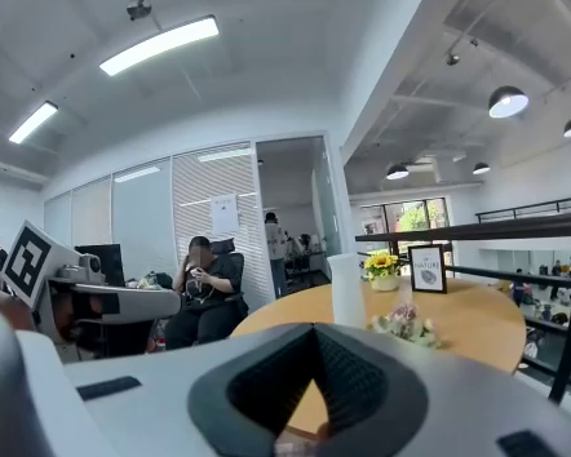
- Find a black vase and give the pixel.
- Not in this picture
- As seen in the photo, which lies farther from the camera: the vase at x=348, y=292 or the spot at pixel x=463, y=150?
- The spot at pixel x=463, y=150
- Report the point-to-point distance between the spot at pixel x=282, y=141 and the spot at pixel x=261, y=280. Use metres. No need to be exact.
- 1.6 metres
